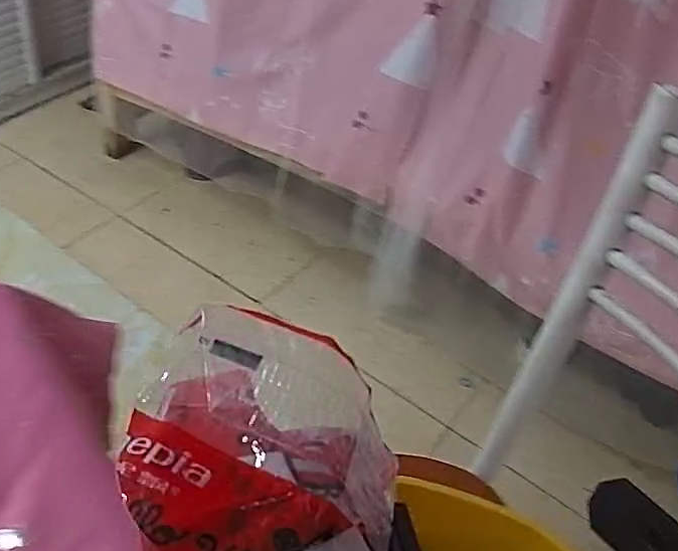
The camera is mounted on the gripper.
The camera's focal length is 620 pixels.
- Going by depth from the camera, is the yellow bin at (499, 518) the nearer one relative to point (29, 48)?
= Yes
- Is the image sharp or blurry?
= Somewhat blurry
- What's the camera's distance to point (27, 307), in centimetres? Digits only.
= 28.6
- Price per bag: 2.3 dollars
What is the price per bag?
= 2.3 dollars
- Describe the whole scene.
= A crinkled clear and red plastic package is in the foreground, near a rounded yellow object and a pink item at the left edge. Behind them is a beige tiled floor and a pink patterned cloth with a clear plastic layer hanging over a wooden frame. A white rack-like frame with bars stands on the right.
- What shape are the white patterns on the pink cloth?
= Roughly triangular
